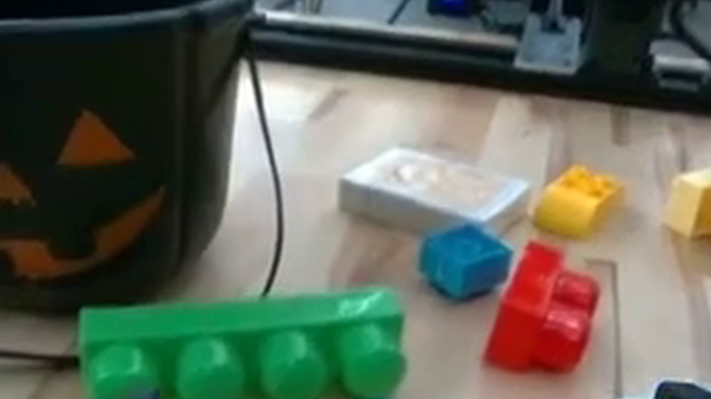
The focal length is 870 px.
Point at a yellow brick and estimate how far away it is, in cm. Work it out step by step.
Position in the image: (707, 190)
Opposite edges: (695, 235), (708, 169)
Apparent span = sqrt((708 - 695)^2 + (235 - 169)^2) = 67 px
Physical span ≈ 3.8 cm
Depth = focal length * physical span / apparent span = 870 * 3.8 / 67 = 49.3 cm
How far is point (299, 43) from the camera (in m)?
0.760
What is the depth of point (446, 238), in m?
0.433
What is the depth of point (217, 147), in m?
0.393
